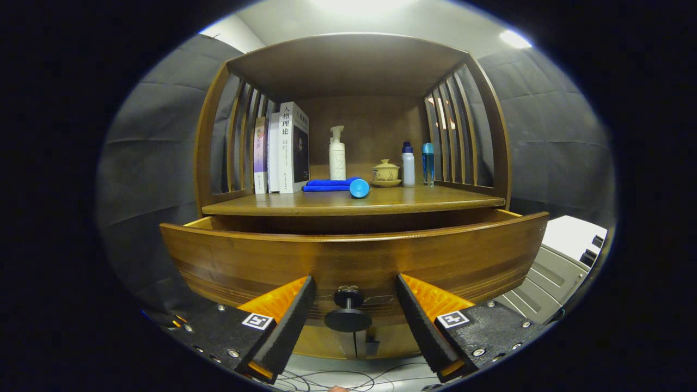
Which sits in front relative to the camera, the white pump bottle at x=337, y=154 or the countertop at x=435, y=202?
the countertop
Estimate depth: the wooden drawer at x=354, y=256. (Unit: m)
0.141 m
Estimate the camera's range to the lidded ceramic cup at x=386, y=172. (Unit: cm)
45.2 cm
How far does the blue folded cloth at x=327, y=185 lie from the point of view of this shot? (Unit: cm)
42.6 cm
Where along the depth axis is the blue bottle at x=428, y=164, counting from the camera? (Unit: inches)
18.8 in
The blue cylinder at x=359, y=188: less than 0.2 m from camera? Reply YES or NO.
NO
